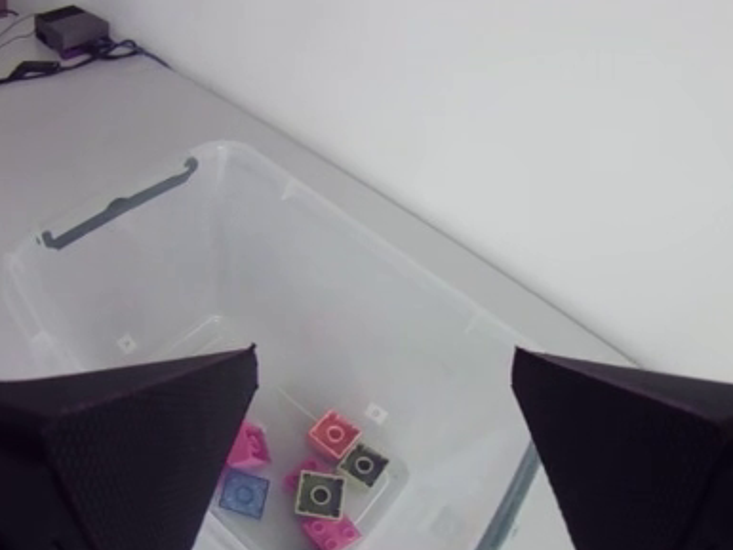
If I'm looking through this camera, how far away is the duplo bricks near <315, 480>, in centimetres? Approx. 27.7cm
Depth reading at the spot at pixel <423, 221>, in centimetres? Approx. 57.4cm
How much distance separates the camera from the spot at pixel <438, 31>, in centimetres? Approx. 42.8cm
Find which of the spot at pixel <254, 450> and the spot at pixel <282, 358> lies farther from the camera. The spot at pixel <282, 358>
